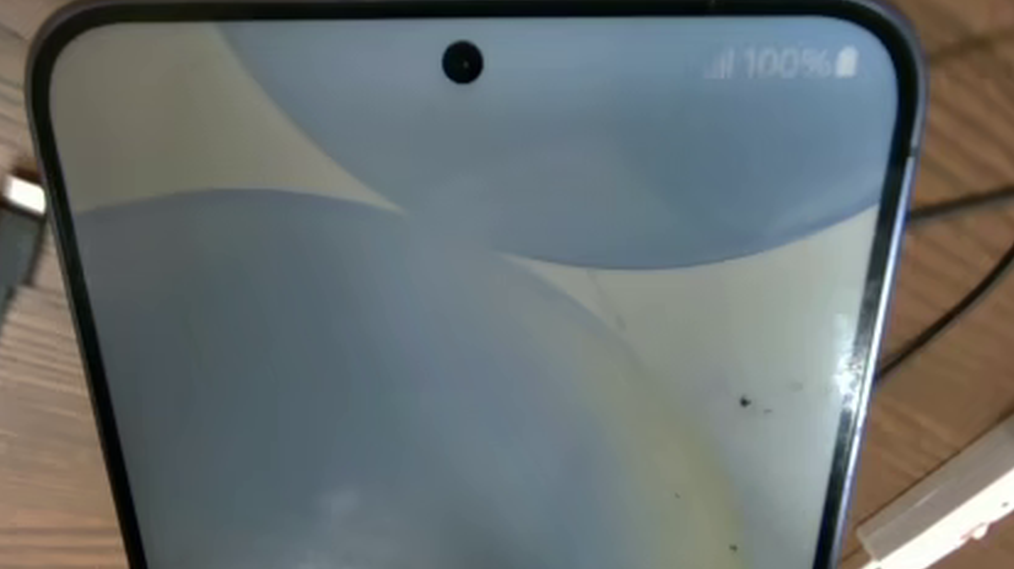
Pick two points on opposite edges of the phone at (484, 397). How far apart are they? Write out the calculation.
Actual size ≈ 7.5 cm
Endpoints: (95, 402), (866, 393)
Size in pixels = √((866 − 95)² + (402 − 393)²) = 771 px
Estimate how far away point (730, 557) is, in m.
0.082
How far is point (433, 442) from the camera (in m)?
0.078
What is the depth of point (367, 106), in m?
0.066
